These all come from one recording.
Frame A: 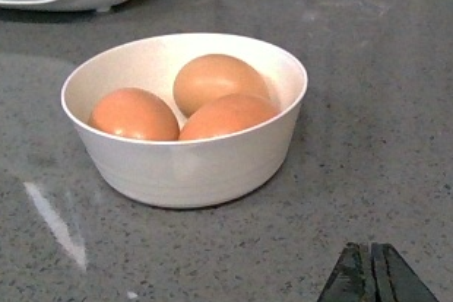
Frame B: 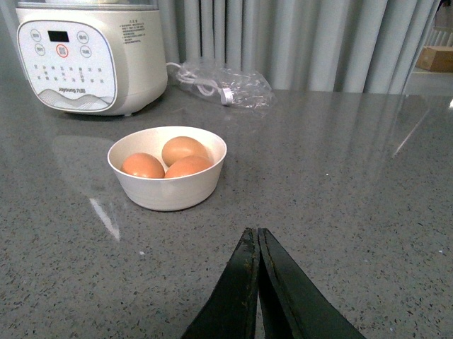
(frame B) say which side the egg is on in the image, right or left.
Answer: left
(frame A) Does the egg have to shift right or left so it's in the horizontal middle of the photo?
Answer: right
